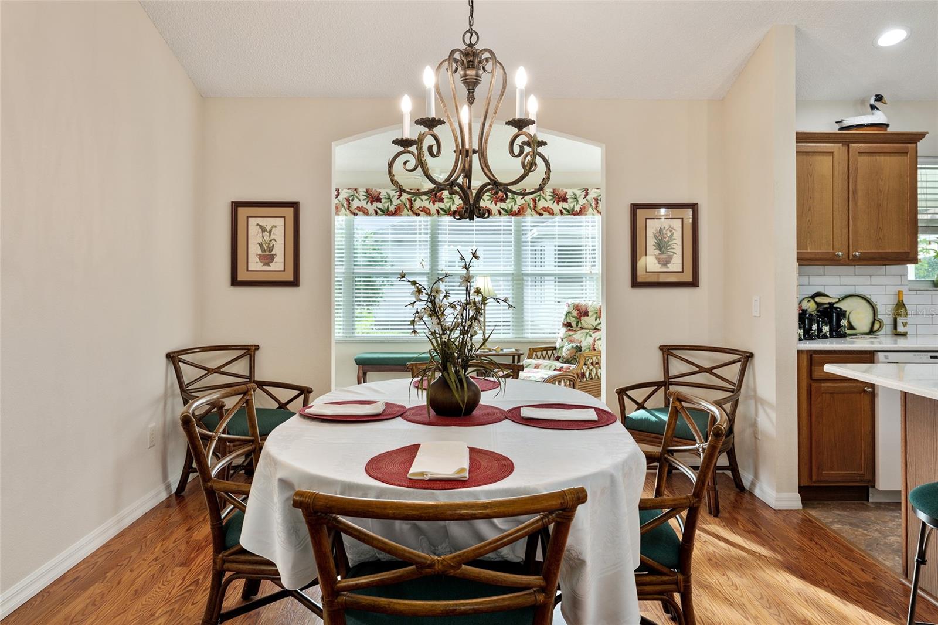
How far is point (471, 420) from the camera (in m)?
2.364
